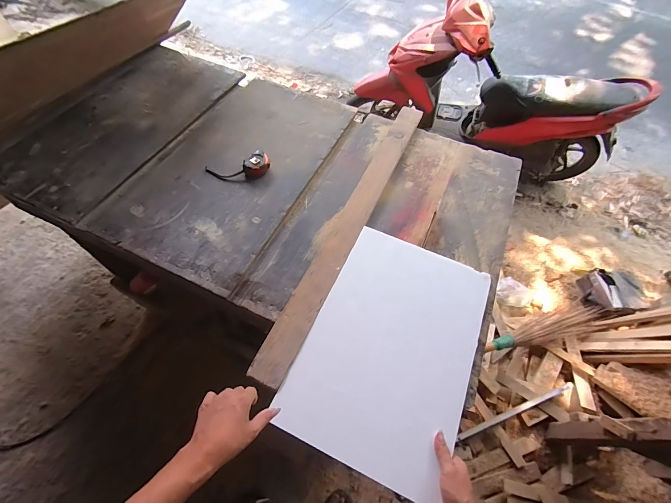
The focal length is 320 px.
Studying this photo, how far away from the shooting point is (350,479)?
4.274 ft

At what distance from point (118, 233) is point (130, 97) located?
59.8cm

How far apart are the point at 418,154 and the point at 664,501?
5.514 feet

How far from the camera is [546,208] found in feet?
7.556

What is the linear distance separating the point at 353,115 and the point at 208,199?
58.8 centimetres

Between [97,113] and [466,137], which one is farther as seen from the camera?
[466,137]

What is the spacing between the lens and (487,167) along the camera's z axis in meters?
1.006

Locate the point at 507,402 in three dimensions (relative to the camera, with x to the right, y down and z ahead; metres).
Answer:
(0.768, 0.678, 1.429)

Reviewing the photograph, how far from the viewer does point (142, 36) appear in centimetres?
116.2

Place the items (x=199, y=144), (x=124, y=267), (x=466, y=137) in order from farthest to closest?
(x=466, y=137), (x=124, y=267), (x=199, y=144)

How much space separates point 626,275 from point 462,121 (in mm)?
1366

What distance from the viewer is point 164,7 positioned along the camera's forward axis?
1.109 meters

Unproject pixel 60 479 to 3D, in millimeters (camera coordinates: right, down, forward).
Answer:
(-1112, 922, 1292)

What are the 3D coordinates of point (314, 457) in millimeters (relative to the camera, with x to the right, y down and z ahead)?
(-85, 821, 1272)

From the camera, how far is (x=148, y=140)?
3.344ft

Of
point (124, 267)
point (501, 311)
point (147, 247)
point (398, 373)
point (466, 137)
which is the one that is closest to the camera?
point (398, 373)

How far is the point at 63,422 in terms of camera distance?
4.587 ft

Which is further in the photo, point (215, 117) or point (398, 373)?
point (215, 117)

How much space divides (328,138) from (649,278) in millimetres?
2062

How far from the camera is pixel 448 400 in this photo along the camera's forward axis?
0.623m

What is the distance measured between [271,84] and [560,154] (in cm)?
203.6

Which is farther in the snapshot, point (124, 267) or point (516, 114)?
point (516, 114)

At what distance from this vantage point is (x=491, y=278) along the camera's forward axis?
799 millimetres
